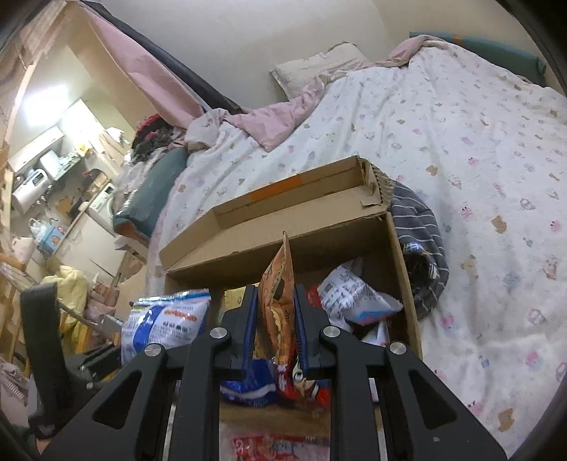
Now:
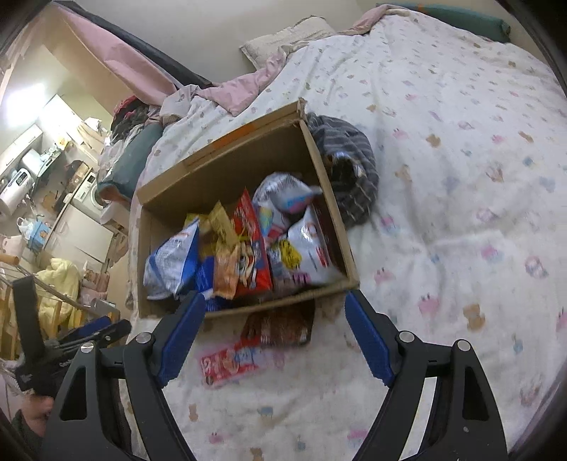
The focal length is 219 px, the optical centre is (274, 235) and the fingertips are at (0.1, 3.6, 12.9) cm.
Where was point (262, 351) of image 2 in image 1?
[304, 445]
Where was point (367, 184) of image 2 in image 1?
[438, 285]
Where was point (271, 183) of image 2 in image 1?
[346, 295]
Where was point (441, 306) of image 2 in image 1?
[482, 411]
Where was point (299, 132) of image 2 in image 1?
[383, 227]
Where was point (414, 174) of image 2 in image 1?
[480, 268]
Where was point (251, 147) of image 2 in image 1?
[319, 233]
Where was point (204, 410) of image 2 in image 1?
out of view
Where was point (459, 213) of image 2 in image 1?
[514, 315]
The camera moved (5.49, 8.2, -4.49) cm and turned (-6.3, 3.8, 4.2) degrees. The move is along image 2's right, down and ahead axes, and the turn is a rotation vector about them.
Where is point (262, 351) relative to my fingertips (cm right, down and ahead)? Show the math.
Match in image 1: (304, 445)
Lens distortion: too large to triangulate
Estimated depth ≈ 23.9 cm
Right of the camera ≈ -1.5 cm
Down from the camera ≈ 14.0 cm
From the fingertips = (right, down, depth) - fingertips = (-1.5, 14.0, 23.9) - (0.1, 3.6, 12.9) = (-1.6, 10.4, 11.0) cm
Between the fingers? no
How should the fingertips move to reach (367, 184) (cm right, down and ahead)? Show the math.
Match in image 1: (438, 285)
Lens distortion: too large to triangulate
Estimated depth ≈ 24.1 cm
Right of the camera ≈ 11.1 cm
Down from the camera ≈ -6.2 cm
From the fingertips = (right, down, depth) - fingertips = (11.1, -6.2, 24.1) - (0.1, 3.6, 12.9) = (11.0, -9.8, 11.2) cm
Between the fingers? no
